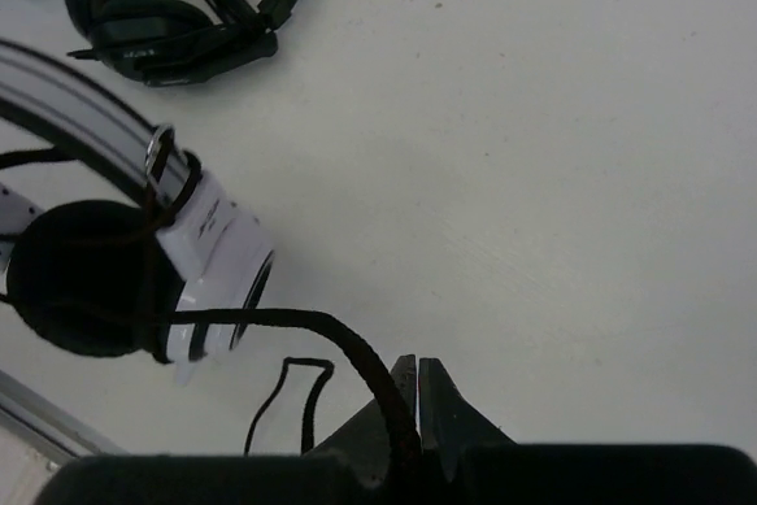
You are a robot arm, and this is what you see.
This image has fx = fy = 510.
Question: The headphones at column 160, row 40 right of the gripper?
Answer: No

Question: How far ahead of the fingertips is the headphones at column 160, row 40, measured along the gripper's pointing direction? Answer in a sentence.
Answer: The approach-axis offset between the TCP and the headphones at column 160, row 40 is 0.322 meters.

